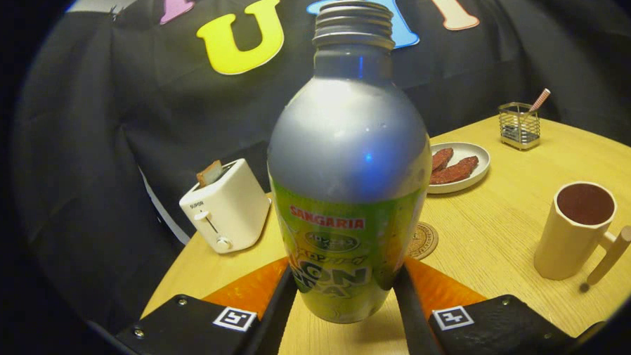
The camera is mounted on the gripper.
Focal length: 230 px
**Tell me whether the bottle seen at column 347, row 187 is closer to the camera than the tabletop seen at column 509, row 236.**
Yes.

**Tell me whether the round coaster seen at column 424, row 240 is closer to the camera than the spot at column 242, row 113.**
Yes.

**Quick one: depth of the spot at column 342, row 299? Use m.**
Maybe 0.11 m.

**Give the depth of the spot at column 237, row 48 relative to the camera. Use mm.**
It's 640 mm away.

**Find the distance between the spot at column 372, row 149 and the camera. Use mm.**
It's 66 mm away.

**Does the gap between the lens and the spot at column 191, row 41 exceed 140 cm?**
No.

